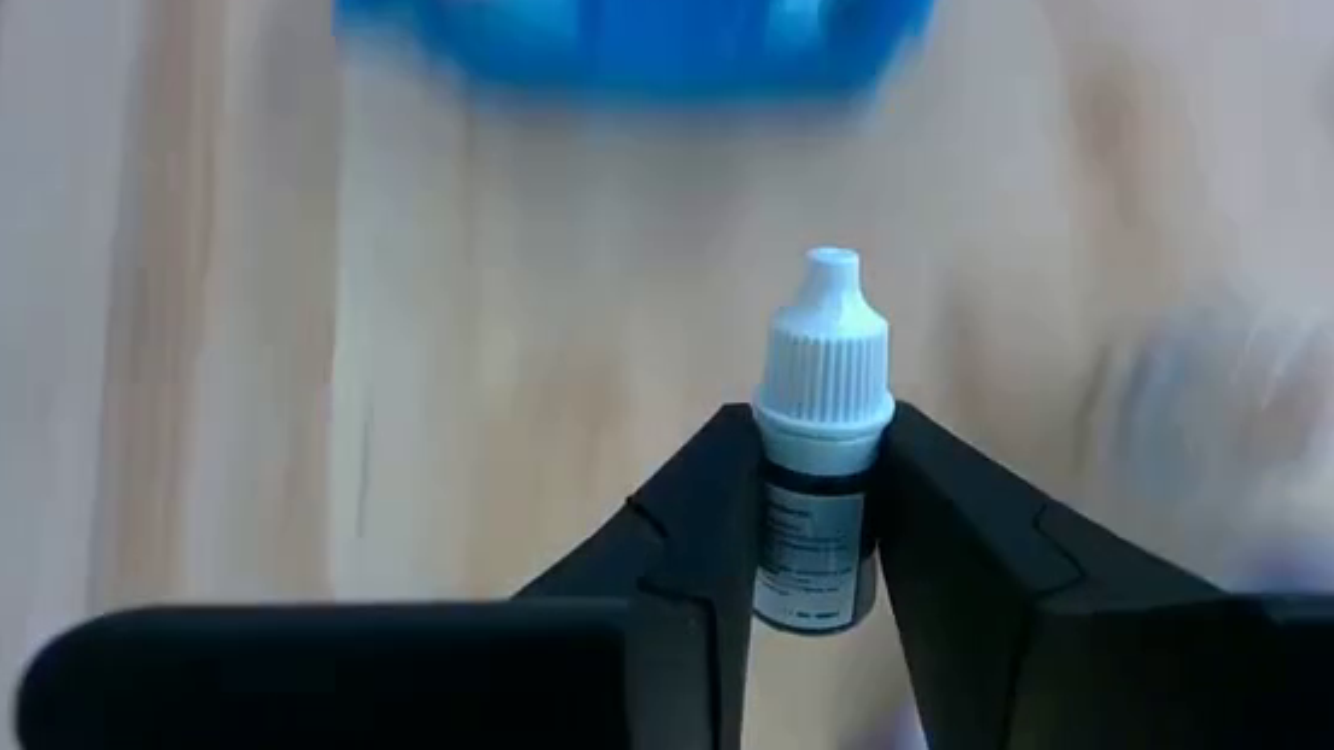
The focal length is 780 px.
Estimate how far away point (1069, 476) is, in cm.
20.2
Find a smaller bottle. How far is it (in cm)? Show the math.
Location: (821, 399)
Edge pixels: (823, 249), (823, 633)
Apparent size = 633 - 249 = 384 px
Actual size ≈ 4.8 cm
Depth = focal length · actual size / apparent size = 780 · 4.8 / 384 = 9.8 cm
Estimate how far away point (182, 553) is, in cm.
22.2
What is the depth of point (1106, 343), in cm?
21.0
